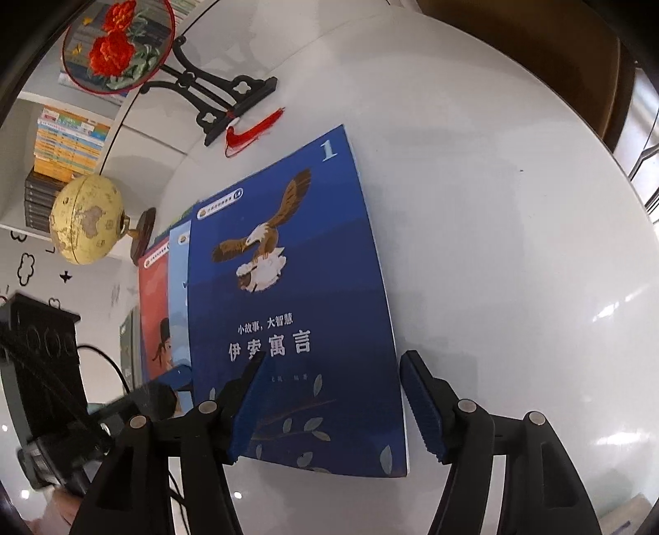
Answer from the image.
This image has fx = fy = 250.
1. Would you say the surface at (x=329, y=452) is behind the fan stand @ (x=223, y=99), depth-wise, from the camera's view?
No.
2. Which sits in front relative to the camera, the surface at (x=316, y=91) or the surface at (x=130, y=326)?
The surface at (x=316, y=91).
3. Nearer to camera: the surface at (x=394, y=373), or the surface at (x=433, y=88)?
The surface at (x=394, y=373).
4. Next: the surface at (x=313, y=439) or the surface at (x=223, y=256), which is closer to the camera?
The surface at (x=313, y=439).
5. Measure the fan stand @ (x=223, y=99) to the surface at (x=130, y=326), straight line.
Roughly 44.7 cm.
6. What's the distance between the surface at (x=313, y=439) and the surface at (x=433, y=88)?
Roughly 25.1 cm.
